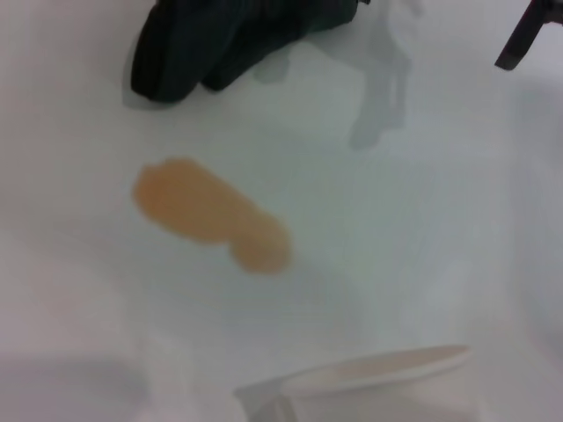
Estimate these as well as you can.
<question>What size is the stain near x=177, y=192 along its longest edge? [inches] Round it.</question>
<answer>3 in.</answer>
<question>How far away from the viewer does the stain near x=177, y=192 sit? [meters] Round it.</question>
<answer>0.25 m.</answer>
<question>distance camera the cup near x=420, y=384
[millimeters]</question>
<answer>245 mm.</answer>
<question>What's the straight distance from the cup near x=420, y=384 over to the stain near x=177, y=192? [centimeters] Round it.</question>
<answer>14 cm.</answer>
